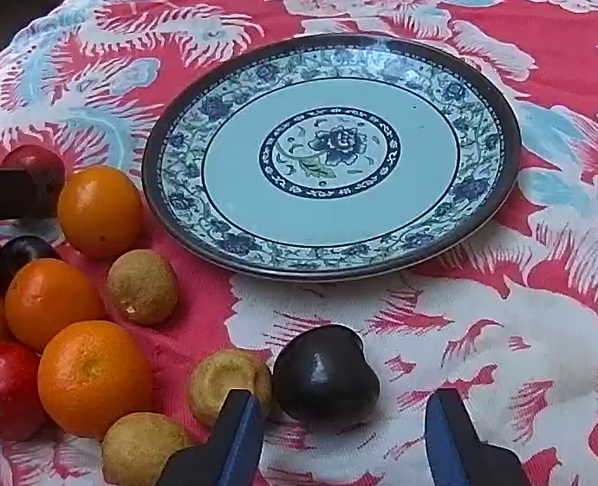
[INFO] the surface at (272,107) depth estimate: 0.235 m
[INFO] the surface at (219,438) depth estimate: 0.095 m
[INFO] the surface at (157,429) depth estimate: 0.125 m
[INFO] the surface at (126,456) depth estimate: 0.120 m
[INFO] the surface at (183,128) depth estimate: 0.225 m
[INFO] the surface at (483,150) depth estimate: 0.196 m
